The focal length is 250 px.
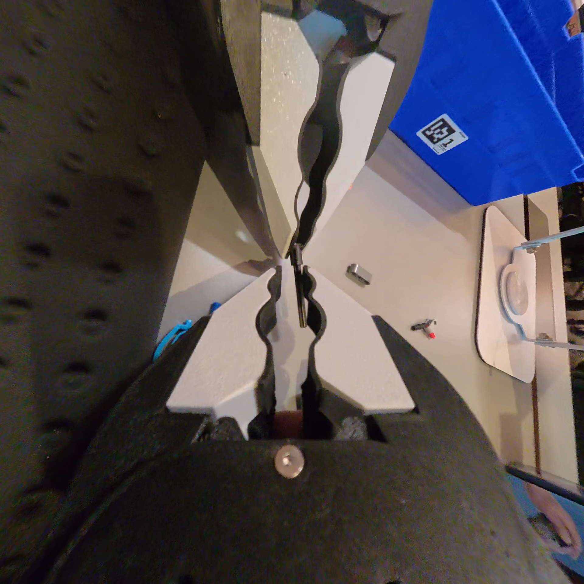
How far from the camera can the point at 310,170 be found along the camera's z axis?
15.0cm

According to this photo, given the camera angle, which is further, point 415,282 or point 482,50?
point 415,282

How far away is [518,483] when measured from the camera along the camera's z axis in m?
0.28

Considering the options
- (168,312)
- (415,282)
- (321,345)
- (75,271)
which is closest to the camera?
(321,345)

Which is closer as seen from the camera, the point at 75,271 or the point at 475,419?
the point at 475,419

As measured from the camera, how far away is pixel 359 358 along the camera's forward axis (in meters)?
0.08

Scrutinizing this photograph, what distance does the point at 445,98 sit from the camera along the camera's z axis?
0.21m

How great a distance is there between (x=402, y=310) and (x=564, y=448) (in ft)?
1.45

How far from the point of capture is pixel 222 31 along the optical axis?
0.09 m

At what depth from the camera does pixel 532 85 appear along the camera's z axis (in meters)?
0.18

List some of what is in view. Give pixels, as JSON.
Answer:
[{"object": "thin black pin", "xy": [299, 295]}]

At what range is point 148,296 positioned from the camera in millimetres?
117

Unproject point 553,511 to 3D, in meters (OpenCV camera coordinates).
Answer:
(0.272, 0.228, 0.255)

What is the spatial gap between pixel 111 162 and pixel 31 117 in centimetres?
2.9

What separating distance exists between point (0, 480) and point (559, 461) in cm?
63.5

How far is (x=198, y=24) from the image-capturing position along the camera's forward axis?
143 mm

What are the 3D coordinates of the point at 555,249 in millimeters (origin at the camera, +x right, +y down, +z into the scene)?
(521, -84, 484)

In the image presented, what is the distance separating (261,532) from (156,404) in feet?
0.13
